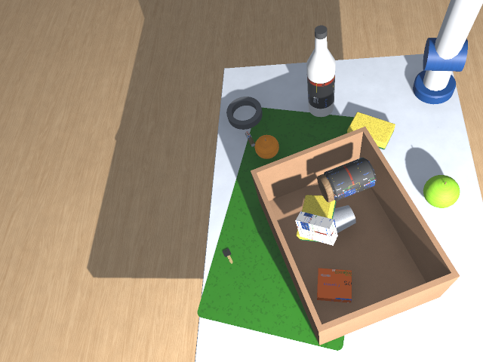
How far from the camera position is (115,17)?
281.6 centimetres

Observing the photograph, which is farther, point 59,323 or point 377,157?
point 59,323

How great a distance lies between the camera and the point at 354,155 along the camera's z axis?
113.7cm

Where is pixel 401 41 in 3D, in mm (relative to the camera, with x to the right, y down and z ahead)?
(861, -747, 2329)

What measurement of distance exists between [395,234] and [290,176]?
0.300m

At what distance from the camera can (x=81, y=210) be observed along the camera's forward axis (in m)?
2.148

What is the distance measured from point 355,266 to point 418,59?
2.304 ft

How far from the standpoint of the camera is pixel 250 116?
1341 millimetres

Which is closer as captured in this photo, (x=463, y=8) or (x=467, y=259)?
(x=463, y=8)

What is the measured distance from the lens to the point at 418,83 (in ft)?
4.121

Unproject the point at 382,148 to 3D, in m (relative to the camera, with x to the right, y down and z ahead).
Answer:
(0.391, -0.091, 1.207)

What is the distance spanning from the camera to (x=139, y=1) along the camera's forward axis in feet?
9.361

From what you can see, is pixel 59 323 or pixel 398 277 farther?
pixel 59 323

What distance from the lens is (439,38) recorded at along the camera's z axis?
1079 mm

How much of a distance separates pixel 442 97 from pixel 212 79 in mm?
1440

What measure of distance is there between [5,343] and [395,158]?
69.86 inches

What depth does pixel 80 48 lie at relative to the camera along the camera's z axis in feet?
8.944
